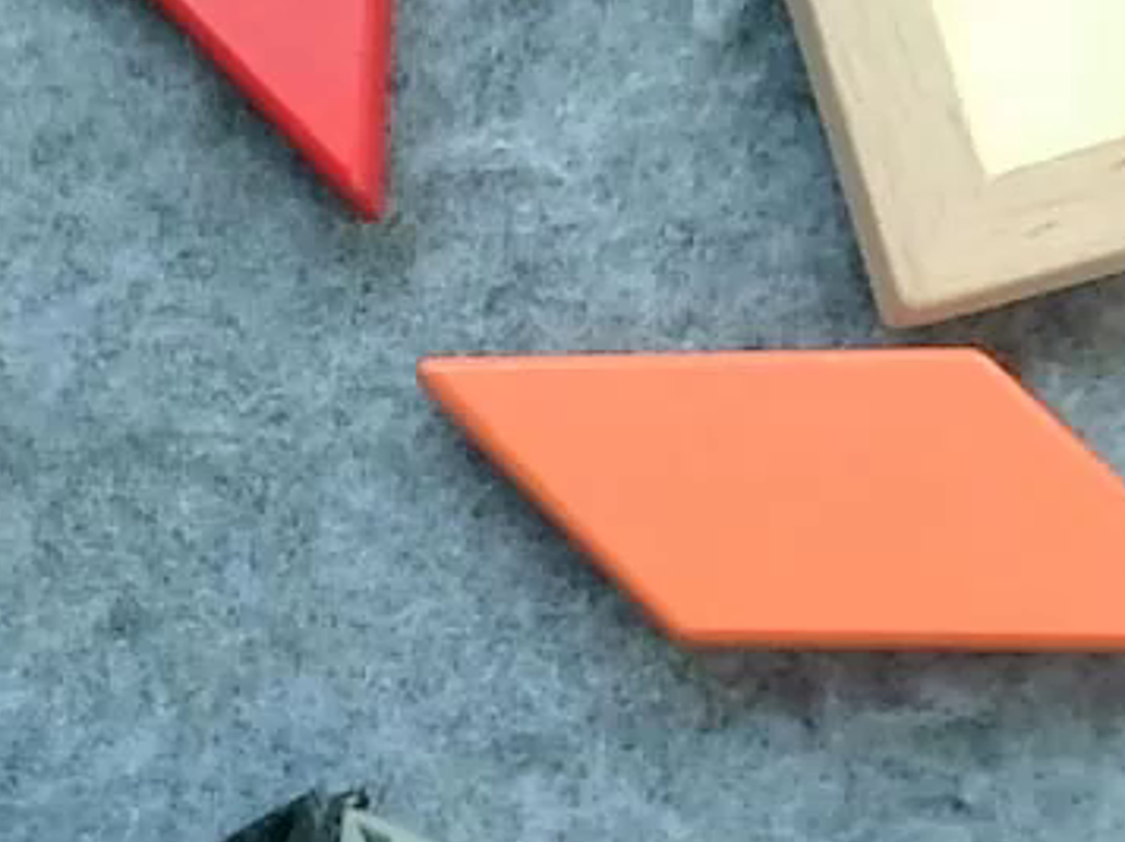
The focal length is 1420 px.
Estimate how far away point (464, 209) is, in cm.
13.6
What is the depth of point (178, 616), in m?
0.138
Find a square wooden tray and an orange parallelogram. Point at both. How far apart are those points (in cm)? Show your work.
Square wooden tray: pixel (1091, 74), depth ≈ 12.6 cm
Orange parallelogram: pixel (874, 499), depth ≈ 12.0 cm
Gap in the image plane ≈ 4.3 cm
Depth gap = 12.6 − 12.0 = 0.6 cm
Distance = √(gap in the image plane² + depth gap²) = √(4.3² + 0.6²) = 4.3 cm
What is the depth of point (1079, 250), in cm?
11.8
